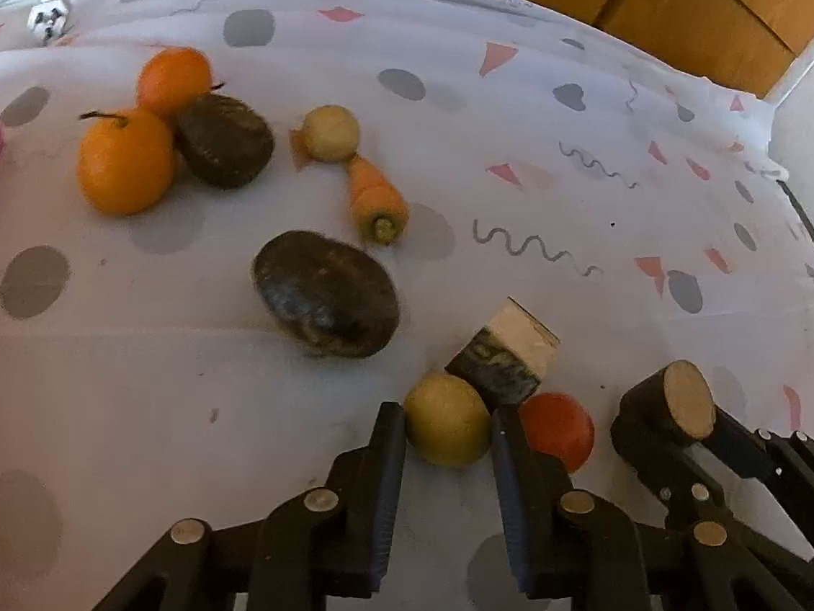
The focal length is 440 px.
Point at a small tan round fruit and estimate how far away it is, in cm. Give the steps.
Location: (447, 416)
Opposite edges: (447, 373), (447, 465)
Apparent size = 465 - 373 = 92 px
True size: about 2.7 cm
Distance from the camera = focal length * true size / apparent size = 440 * 2.7 / 92 = 12.9 cm
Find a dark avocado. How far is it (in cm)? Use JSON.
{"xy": [323, 289], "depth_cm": 11.5}
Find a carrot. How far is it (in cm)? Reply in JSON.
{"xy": [379, 208], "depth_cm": 15.7}
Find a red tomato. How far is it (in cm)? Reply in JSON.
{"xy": [555, 422], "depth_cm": 12.9}
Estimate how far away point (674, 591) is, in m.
0.060
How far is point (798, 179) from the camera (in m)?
0.510
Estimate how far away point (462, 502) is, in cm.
12.5
